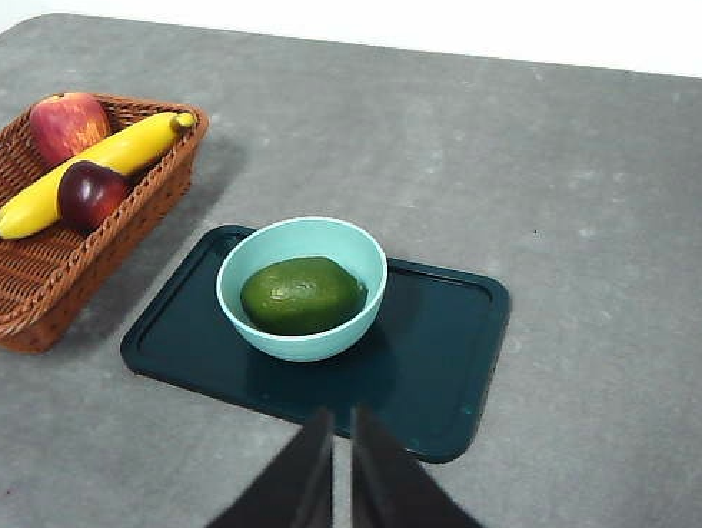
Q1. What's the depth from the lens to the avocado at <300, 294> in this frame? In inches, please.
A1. Somewhere near 18 in.

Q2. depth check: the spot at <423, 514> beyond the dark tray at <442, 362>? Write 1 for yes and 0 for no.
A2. 0

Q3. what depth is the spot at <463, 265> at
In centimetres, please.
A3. I'd say 53 cm.

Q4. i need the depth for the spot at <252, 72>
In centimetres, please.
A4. The camera is 79 cm from the spot at <252, 72>.

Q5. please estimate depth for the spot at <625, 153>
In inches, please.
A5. Somewhere near 24 in.

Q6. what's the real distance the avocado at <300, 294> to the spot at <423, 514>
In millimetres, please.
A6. 377 mm

